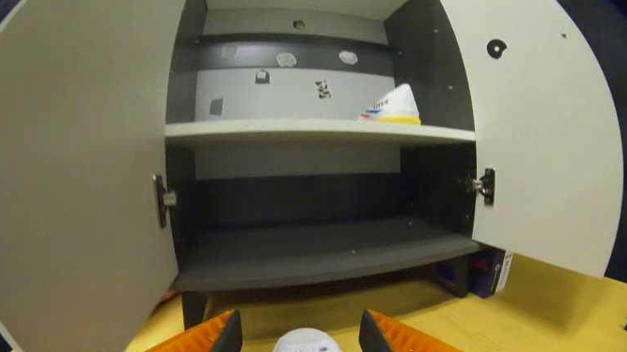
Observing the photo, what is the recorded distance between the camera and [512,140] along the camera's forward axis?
296 mm

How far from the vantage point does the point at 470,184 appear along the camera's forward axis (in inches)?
14.88

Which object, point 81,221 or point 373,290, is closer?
point 81,221

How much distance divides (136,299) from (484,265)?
491 millimetres

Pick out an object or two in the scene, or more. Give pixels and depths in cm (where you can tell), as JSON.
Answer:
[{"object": "yellow sole", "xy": [401, 121], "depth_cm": 34.9}, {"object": "light wooden floor", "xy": [540, 329]}]

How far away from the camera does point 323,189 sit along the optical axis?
0.572m

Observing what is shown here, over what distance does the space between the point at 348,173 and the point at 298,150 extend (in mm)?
127

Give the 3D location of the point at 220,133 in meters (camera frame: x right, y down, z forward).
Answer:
(-0.105, -0.057, 0.284)

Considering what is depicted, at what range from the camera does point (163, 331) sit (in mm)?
288

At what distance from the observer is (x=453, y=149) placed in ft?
1.406

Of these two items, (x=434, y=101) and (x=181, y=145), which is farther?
(x=434, y=101)

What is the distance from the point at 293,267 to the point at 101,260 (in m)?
0.234

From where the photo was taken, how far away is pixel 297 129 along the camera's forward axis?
0.299 m

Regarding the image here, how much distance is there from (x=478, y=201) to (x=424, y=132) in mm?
162

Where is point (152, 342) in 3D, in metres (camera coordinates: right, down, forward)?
(-0.236, 0.272, 0.255)

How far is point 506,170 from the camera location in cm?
31.0

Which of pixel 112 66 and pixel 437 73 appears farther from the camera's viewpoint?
pixel 437 73

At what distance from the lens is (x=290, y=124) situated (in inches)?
11.70
